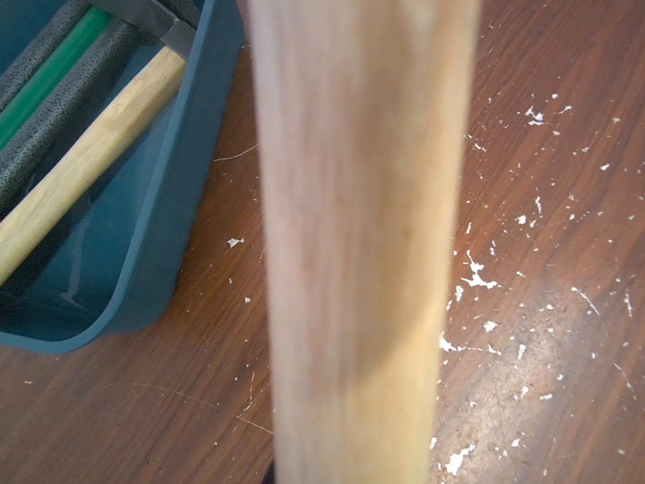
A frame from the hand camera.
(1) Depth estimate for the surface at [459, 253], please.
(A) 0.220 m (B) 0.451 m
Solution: A
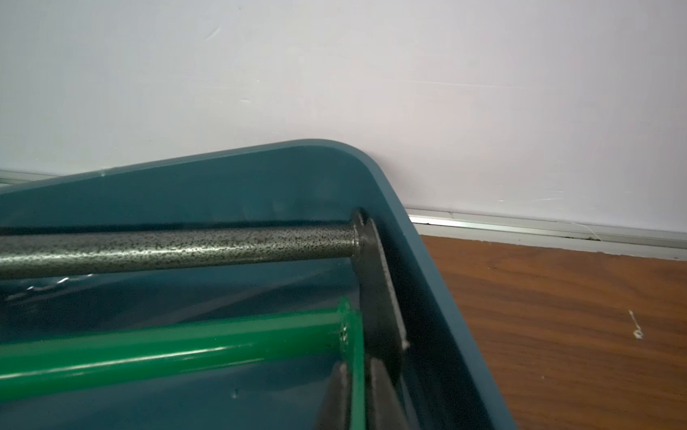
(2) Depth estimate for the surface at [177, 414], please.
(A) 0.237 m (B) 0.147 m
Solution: B
